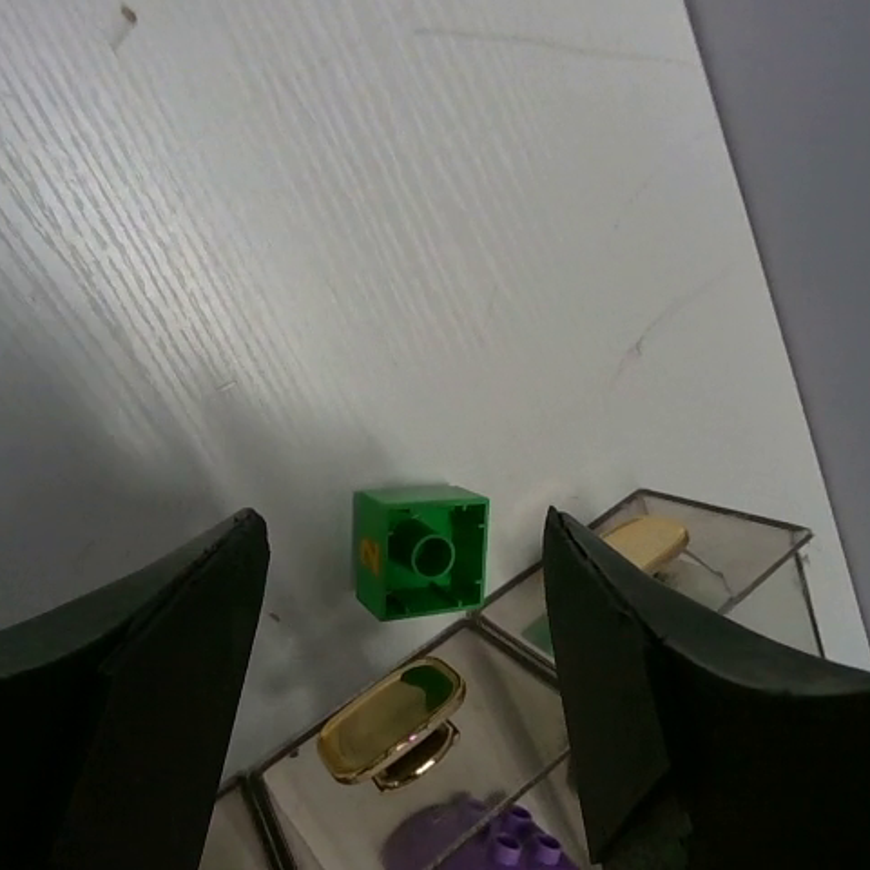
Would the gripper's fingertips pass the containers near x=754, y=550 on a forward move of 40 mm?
yes
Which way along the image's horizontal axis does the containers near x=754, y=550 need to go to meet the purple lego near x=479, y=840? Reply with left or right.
left
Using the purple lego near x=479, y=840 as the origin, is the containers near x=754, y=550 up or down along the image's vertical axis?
up
